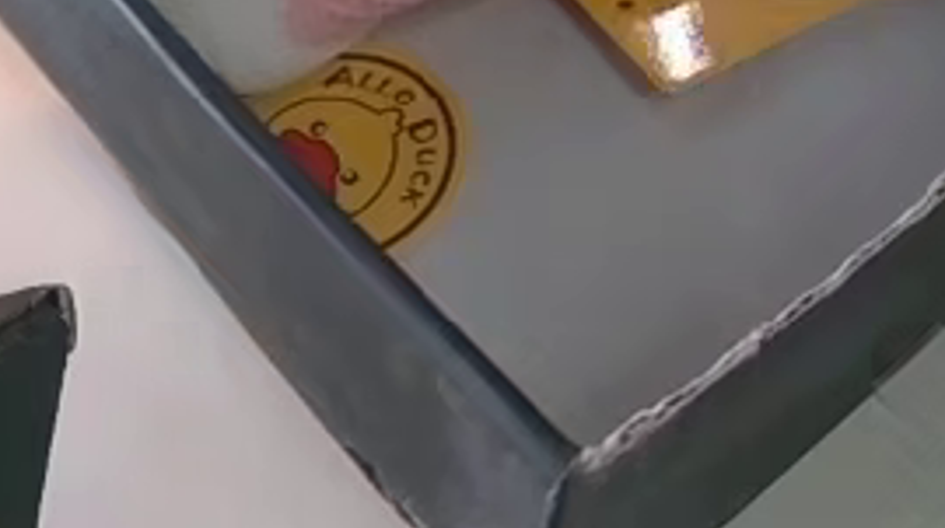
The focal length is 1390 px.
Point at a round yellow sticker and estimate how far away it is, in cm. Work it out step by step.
Pixel: (369, 138)
Endpoints: (320, 75), (442, 196)
Apparent size = √((442 − 320)² + (196 − 75)²) = 172 px
Actual size ≈ 3.0 cm
Distance from the camera = focal length × actual size / apparent size = 1390 × 3.0 / 172 = 24.2 cm
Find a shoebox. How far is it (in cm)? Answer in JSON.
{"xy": [355, 372], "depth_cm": 15.9}
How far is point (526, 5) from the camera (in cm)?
23.4
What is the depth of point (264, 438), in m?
0.207
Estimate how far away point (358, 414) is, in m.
0.167
